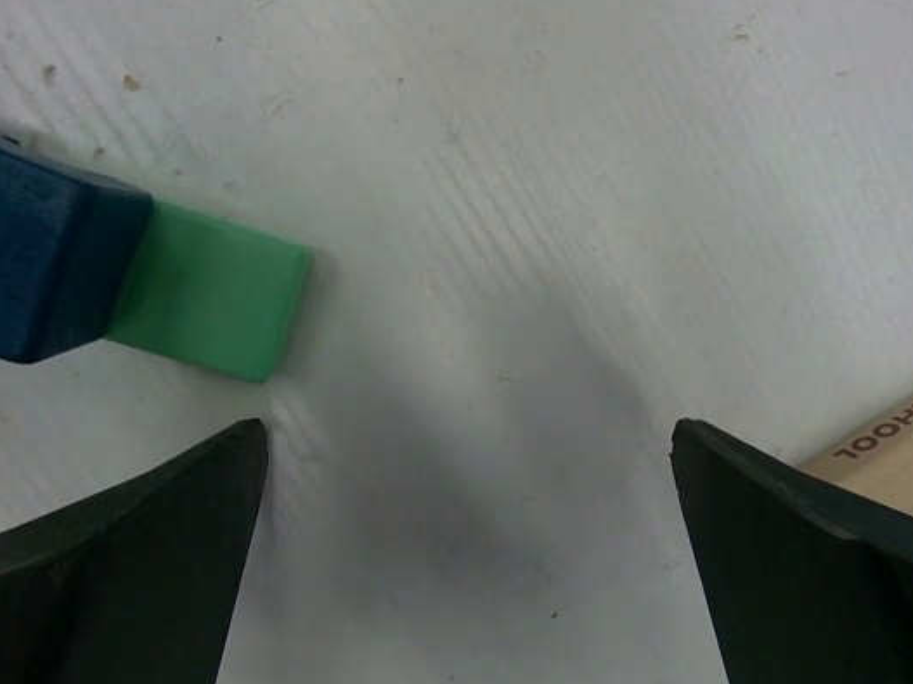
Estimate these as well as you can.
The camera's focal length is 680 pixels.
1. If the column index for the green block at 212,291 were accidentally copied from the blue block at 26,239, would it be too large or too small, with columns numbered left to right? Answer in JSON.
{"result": "too small"}
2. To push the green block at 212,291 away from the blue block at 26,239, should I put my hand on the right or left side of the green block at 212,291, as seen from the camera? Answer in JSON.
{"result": "left"}
